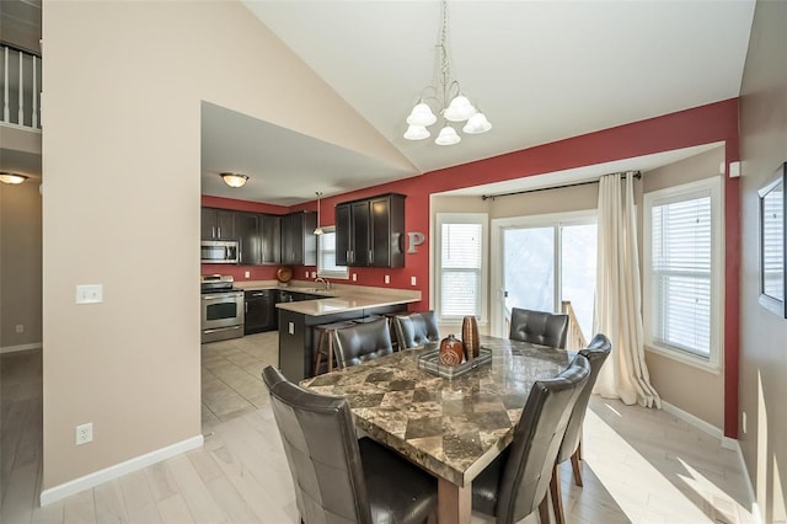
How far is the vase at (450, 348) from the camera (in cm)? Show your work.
Opposite edges: (451, 334), (451, 366)
True size ≈ 18.6 cm
Size in the image = 366 − 334 = 32 px
Focal length ≈ 320 px
Distance = focal length × true size ÷ size in the image = 320 × 18.6 ÷ 32 = 186.0 cm
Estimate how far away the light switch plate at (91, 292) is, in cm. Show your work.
Opposite edges: (75, 294), (103, 294)
True size ≈ 17.3 cm
Size in the image = 103 − 75 = 28 px
Distance = focal length × true size ÷ size in the image = 320 × 17.3 ÷ 28 = 197.7 cm
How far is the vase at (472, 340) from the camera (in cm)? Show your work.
Opposite edges: (468, 315), (472, 359)
True size ≈ 27.9 cm
Size in the image = √((472 − 468)² + (359 − 315)²) = 44 px
Distance = focal length × true size ÷ size in the image = 320 × 27.9 ÷ 44 = 202.9 cm
